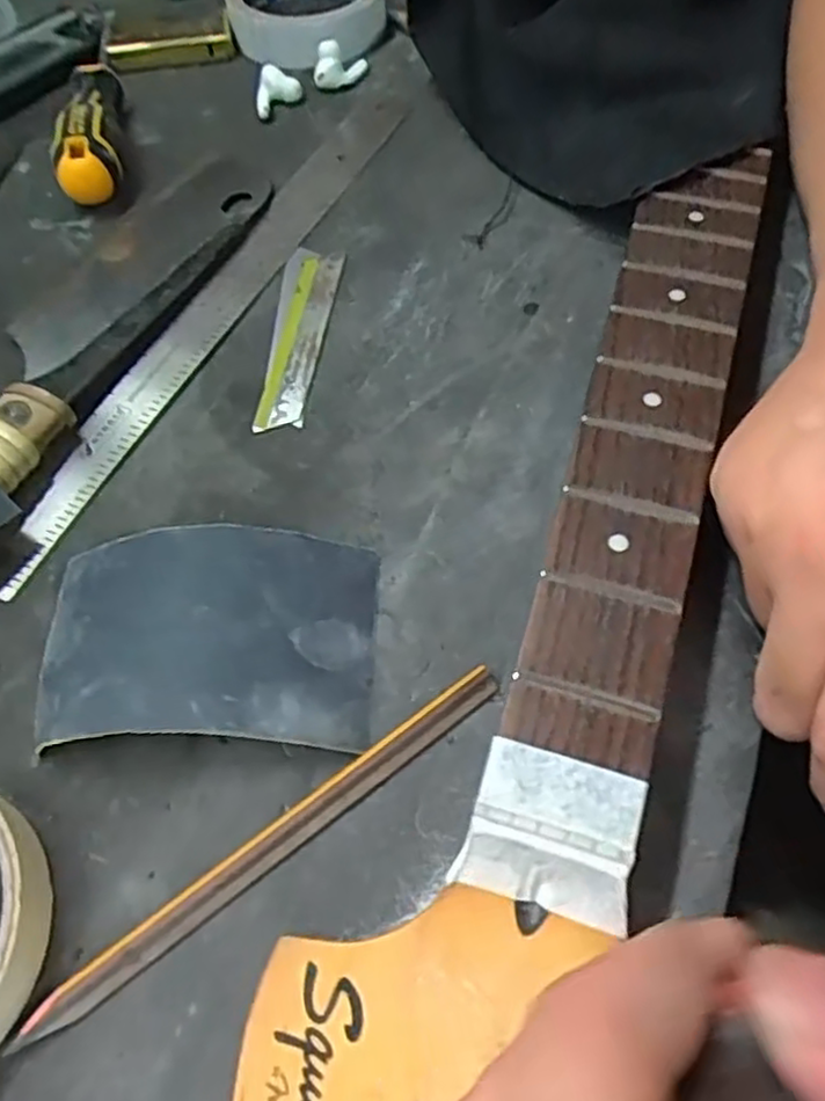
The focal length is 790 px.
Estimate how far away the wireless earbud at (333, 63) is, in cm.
42.1
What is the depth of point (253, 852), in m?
0.218
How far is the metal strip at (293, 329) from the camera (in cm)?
32.9
